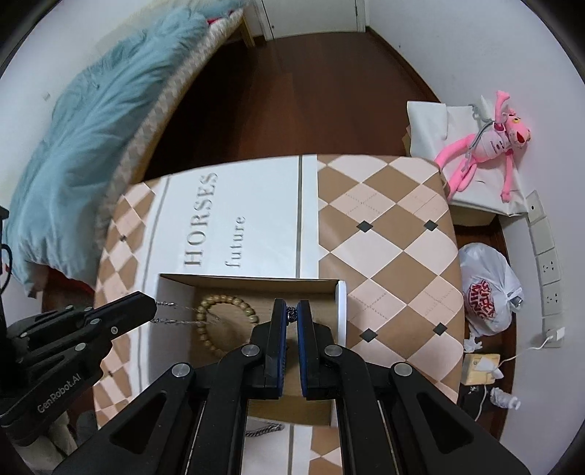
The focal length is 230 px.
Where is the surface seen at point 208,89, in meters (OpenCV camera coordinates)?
(-0.565, -1.100, 1.196)

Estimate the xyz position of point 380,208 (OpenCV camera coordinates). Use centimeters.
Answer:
(10.8, -4.9, 25.2)

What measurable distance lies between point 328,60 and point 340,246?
153.7cm

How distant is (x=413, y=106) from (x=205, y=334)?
0.888 meters

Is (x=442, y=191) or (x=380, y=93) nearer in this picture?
(x=442, y=191)

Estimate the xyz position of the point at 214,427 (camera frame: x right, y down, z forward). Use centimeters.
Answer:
(-2.0, 4.8, 4.4)

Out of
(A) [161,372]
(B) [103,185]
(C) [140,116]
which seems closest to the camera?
(A) [161,372]

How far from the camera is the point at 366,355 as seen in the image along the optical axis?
20.5 cm

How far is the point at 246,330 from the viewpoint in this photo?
234mm

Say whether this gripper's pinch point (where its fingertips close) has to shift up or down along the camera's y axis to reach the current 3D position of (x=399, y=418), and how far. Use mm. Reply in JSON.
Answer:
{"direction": "down", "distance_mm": 17}

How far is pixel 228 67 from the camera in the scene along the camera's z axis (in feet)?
4.206

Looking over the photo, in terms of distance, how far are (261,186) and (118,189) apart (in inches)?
15.58

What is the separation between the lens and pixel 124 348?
0.253 meters

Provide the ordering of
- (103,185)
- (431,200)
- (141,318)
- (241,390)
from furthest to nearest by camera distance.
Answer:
(103,185) → (431,200) → (141,318) → (241,390)

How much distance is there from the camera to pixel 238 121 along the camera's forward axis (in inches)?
39.43

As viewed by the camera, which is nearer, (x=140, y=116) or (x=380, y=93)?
(x=140, y=116)

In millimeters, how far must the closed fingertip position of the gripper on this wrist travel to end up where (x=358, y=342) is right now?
123

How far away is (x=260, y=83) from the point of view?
1.102 metres

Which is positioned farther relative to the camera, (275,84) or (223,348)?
(275,84)

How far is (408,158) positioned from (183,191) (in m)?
0.339

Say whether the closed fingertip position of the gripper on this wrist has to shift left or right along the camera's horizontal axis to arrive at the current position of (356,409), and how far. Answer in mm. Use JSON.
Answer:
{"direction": "right", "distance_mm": 18}

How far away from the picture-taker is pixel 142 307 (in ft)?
0.415

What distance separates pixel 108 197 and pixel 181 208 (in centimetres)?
27.6

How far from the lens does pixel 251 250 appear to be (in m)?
0.265

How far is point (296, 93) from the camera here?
1008mm

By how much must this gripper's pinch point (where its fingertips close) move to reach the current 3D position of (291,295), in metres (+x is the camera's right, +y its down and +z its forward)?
(0.000, 0.013, 0.106)

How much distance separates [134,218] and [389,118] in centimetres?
106.9
